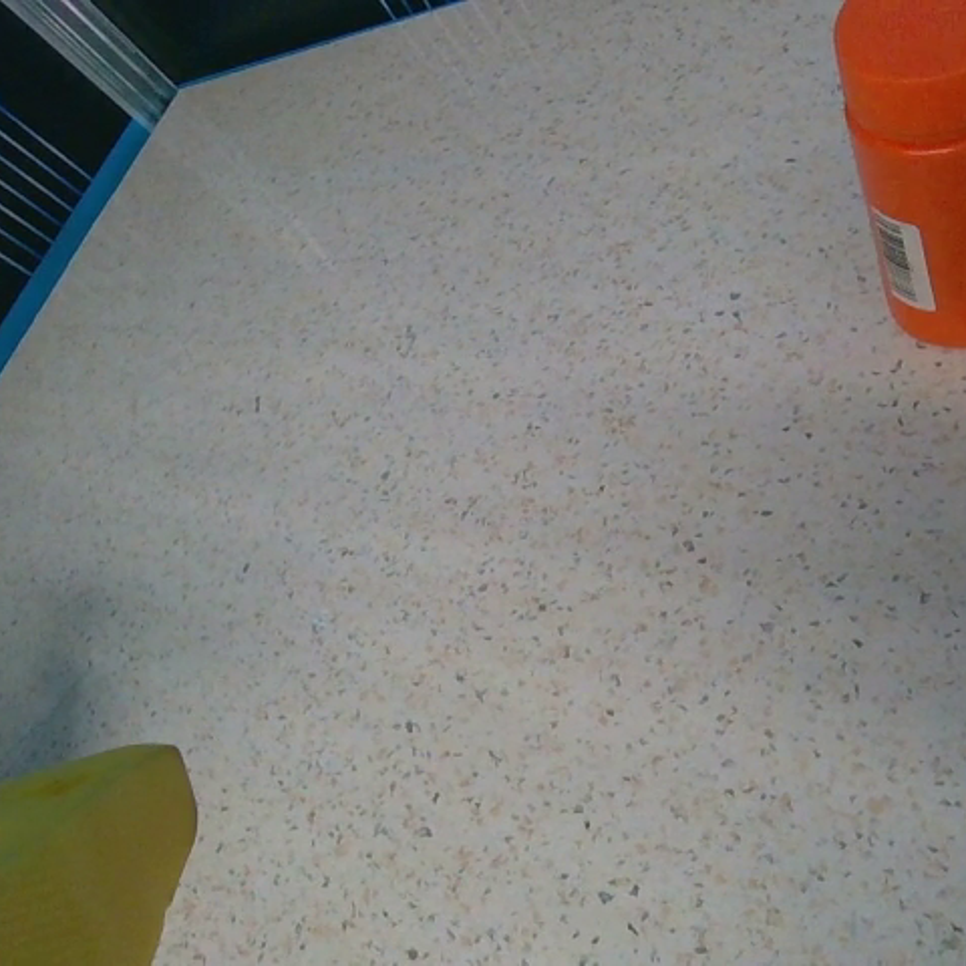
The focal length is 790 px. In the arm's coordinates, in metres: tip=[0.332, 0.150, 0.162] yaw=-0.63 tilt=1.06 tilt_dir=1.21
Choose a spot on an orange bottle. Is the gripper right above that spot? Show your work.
Orange bottle: at (956, 85)
Going straight down, the gripper lands at: (829, 880)
Offset right in the picture ≈ 0.075 m
Offset up in the picture ≈ 0.147 m
Picture right, in the arm's axes = (cos(yaw), sin(yaw)) = (cos(-0.63), sin(-0.63)) = (0.808, -0.589)
Picture up, in the arm's axes = (-sin(yaw), cos(yaw)) = (0.589, 0.808)
Move = offset right × picture right + offset up × picture up = 0.075 × (0.808, -0.589) + 0.147 × (0.589, 0.808) = (0.147, 0.075) m
New position = tip + move = (0.332, 0.150) + (0.147, 0.075) = (0.479, 0.225) m
Distance to move = √(0.147² + 0.075²) = 0.165 m
Lined up (within 0.02 m)? 0.165 ≥ 0.02, so no
